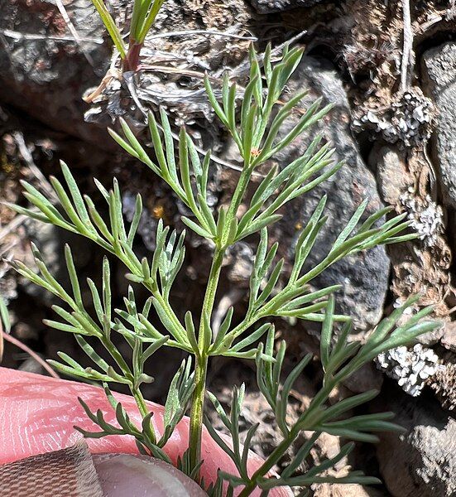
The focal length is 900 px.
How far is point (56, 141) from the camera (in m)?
0.164
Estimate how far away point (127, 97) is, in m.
0.148
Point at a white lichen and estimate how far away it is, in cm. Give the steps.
Pixel: (400, 119)
Edge pixels: (352, 127), (434, 113)
Span in pixels = √((434 − 352)² + (127 − 113)²) = 83 px
Actual span ≈ 1.4 cm
Distance = focal length × actual span / span in pixels = 900 × 1.4 / 83 = 15.2 cm
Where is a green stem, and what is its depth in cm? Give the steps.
Pixel: (206, 315)
Edge pixels: (191, 466), (246, 166)
Span in pixels = √((246 − 191)² + (466 − 166)²) = 305 px
Actual span ≈ 4.1 cm
Distance = focal length × actual span / span in pixels = 900 × 4.1 / 305 = 12.1 cm
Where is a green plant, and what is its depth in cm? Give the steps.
Pixel: (261, 294)
Edge pixels: (208, 79), (264, 493)
Span in pixels = √((264 − 208)² + (493 − 79)²) = 418 px
Actual span ≈ 5.5 cm
Distance = focal length × actual span / span in pixels = 900 × 5.5 / 418 = 11.8 cm
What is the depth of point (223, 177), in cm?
15.4
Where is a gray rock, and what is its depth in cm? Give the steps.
Pixel: (338, 204)
Edge pixels: (309, 57), (358, 330)
Span in pixels = √((358 − 309)² + (330 − 57)²) = 277 px
Actual span ≈ 4.6 cm
Distance = focal length × actual span / span in pixels = 900 × 4.6 / 277 = 14.9 cm
